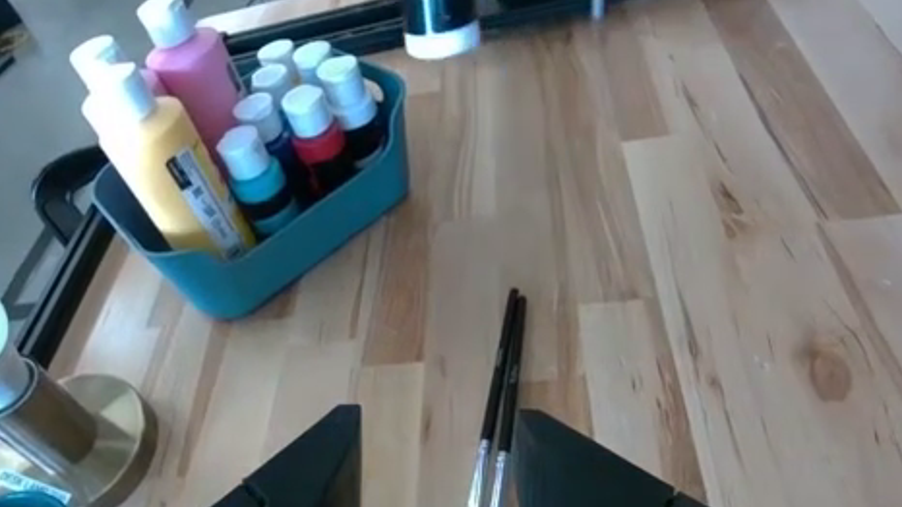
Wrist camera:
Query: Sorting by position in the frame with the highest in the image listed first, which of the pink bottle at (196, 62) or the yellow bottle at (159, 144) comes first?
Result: the pink bottle
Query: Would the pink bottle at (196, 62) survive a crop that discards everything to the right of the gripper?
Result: yes
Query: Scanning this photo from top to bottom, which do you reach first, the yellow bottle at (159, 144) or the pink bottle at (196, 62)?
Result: the pink bottle
